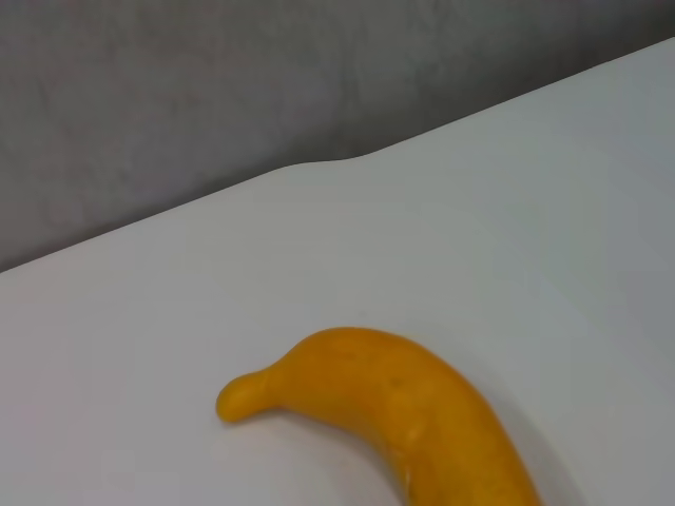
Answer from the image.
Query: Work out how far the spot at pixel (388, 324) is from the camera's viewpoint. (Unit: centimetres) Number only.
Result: 32.2
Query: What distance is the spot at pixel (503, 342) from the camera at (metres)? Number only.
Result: 0.304
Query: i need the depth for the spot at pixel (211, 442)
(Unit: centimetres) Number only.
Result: 29.3
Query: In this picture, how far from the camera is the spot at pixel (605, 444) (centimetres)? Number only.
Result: 26.4
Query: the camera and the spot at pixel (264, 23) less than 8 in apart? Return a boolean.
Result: False
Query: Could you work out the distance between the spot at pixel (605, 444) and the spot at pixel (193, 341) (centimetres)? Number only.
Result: 19.9
